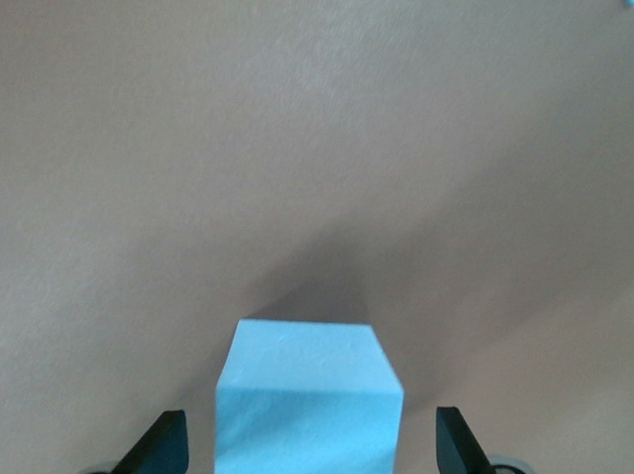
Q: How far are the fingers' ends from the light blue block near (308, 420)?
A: Approximately 3.3 centimeters.
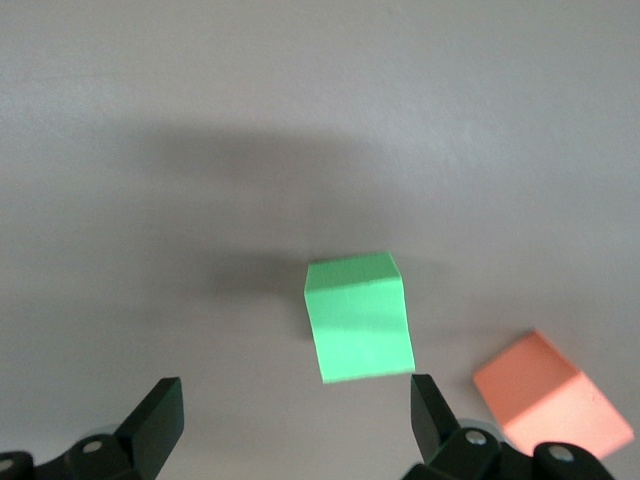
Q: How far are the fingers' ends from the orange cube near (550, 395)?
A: Approximately 17.8 centimeters.
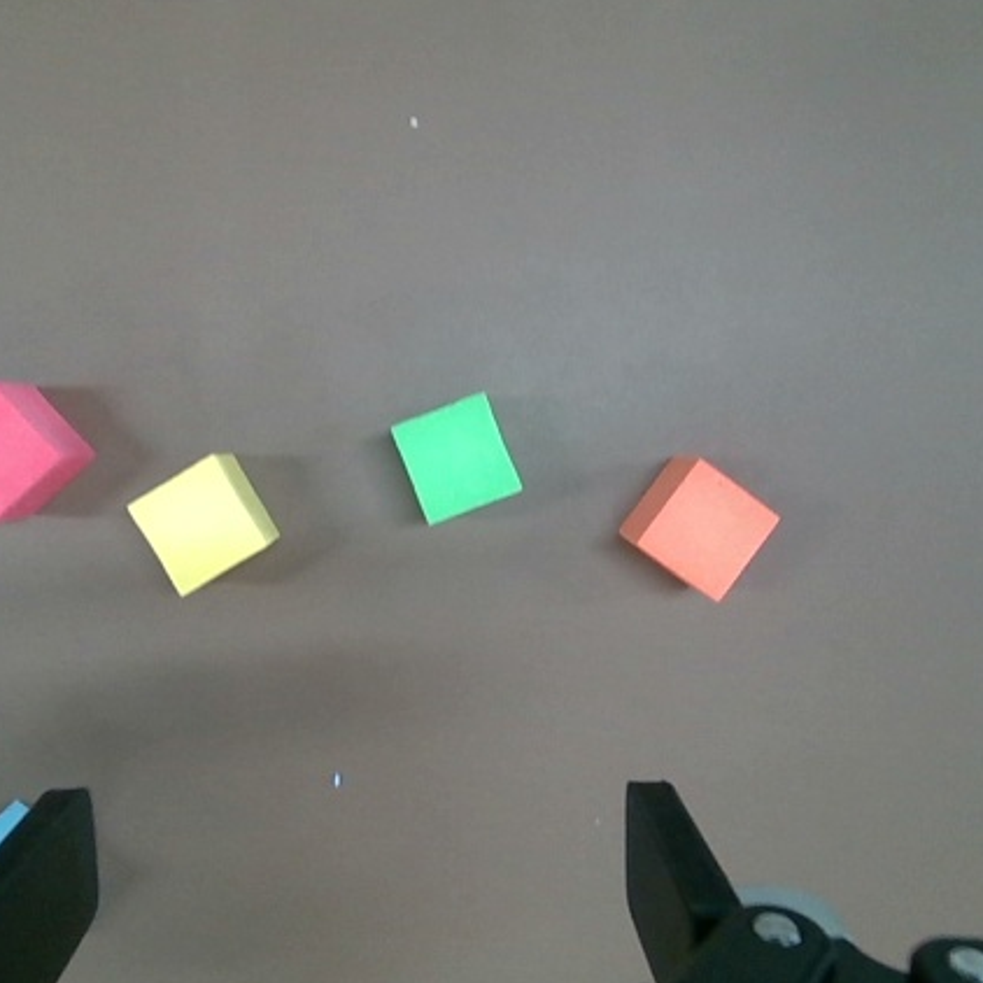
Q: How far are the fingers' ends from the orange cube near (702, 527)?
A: Approximately 39.7 centimeters.
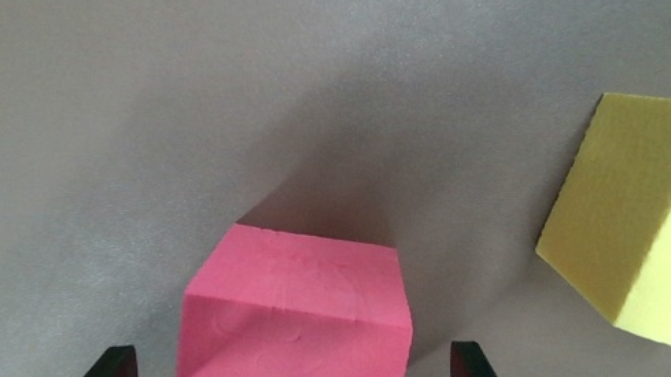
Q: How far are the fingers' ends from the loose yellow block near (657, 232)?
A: Approximately 10.6 centimeters.
